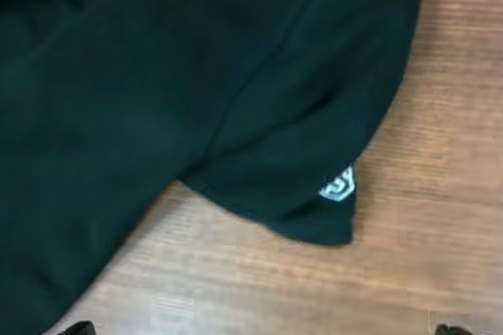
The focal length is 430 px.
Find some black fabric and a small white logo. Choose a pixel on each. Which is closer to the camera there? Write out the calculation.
Black fabric: pixel (79, 75), depth ≈ 21.7 cm
Small white logo: pixel (339, 187), depth ≈ 19.7 cm
Compare the depths: 19.7 < 21.7
Answer: small white logo
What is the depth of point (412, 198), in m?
0.194
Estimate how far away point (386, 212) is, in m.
0.197
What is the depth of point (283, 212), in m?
0.204
